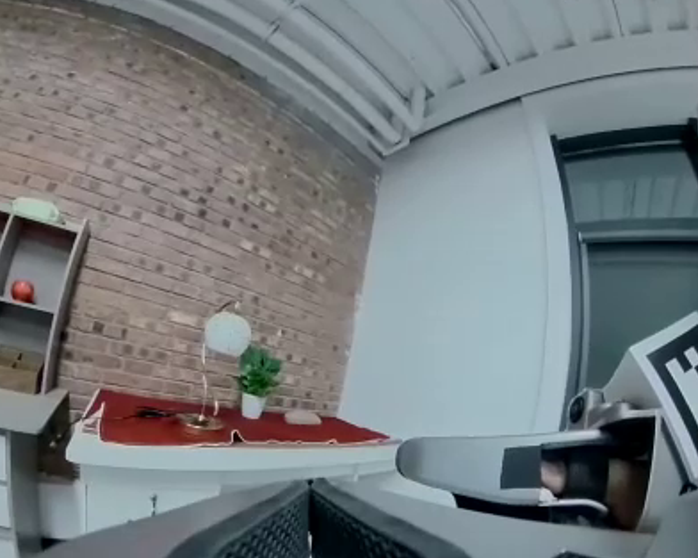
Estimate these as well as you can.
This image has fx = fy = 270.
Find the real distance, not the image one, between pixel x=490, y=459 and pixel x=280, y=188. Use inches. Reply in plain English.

Going straight from pixel x=490, y=459 to pixel x=280, y=188 covers 59.8 inches.

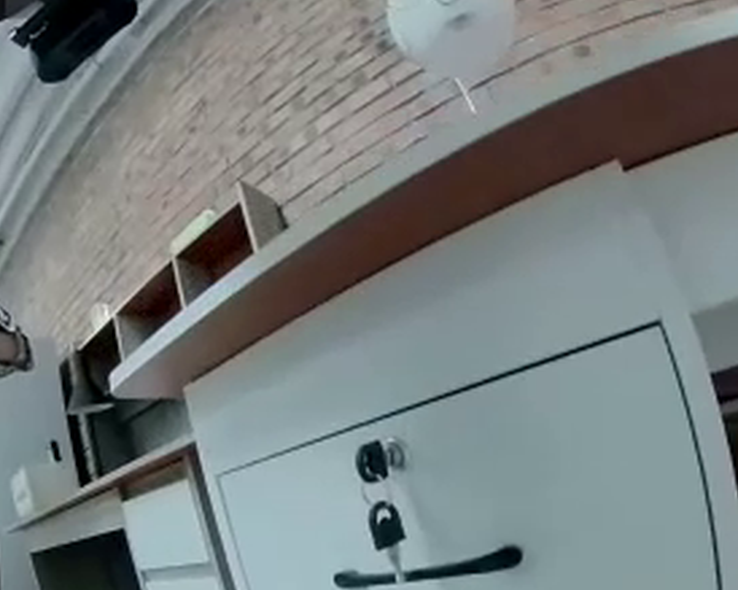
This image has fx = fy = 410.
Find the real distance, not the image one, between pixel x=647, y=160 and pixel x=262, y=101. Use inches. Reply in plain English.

Going straight from pixel x=647, y=160 to pixel x=262, y=101 covers 47.3 inches.

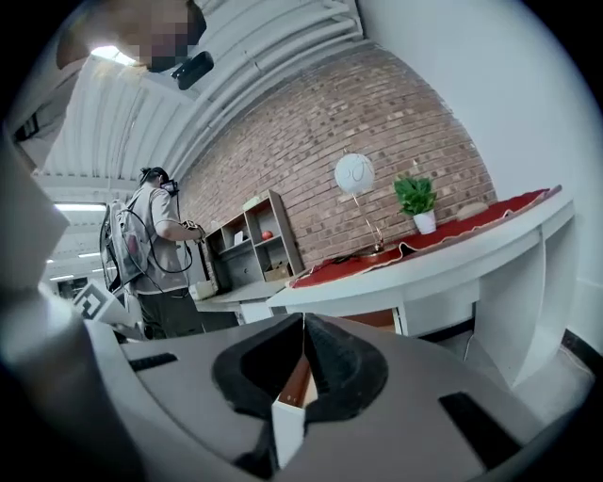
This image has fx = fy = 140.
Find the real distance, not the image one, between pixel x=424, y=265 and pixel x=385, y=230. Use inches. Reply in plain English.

Going straight from pixel x=424, y=265 to pixel x=385, y=230 covers 23.0 inches.

